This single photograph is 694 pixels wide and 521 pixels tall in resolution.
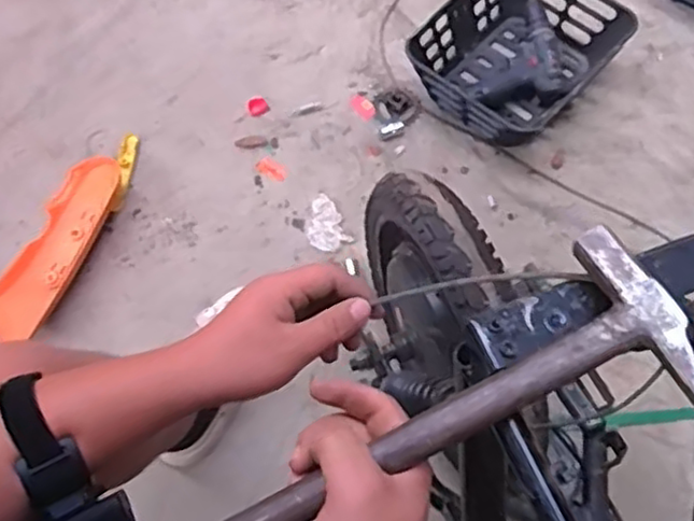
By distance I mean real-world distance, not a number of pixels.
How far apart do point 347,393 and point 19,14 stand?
4.174 feet

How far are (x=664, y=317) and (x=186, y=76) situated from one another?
1.120m

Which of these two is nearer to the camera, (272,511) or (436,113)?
(272,511)

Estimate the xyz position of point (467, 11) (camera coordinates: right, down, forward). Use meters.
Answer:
(0.217, -0.448, 1.305)

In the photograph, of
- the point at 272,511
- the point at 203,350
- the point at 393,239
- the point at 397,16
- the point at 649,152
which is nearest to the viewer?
the point at 272,511

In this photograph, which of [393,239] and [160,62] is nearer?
[393,239]

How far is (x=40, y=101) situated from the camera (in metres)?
1.306

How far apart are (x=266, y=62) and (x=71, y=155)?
0.386m

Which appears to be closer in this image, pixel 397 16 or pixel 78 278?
pixel 78 278

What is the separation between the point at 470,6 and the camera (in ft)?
4.284

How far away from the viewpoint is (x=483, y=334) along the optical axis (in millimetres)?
420

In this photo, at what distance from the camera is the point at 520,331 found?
418mm

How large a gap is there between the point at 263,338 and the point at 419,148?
841mm

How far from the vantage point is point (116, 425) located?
0.454 m

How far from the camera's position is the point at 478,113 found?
119.9 cm

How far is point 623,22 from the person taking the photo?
48.69 inches

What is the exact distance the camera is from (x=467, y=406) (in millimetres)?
399

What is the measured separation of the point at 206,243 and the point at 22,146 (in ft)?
1.245

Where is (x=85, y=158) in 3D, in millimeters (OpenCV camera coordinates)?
(-437, -170, 1219)

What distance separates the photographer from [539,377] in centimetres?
39.4

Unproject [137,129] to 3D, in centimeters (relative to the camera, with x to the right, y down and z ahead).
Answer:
(-36.7, -22.9, 127.7)

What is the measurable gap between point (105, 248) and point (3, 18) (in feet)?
1.827

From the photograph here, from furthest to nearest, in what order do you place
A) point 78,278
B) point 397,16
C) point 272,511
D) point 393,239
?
point 397,16 → point 78,278 → point 393,239 → point 272,511
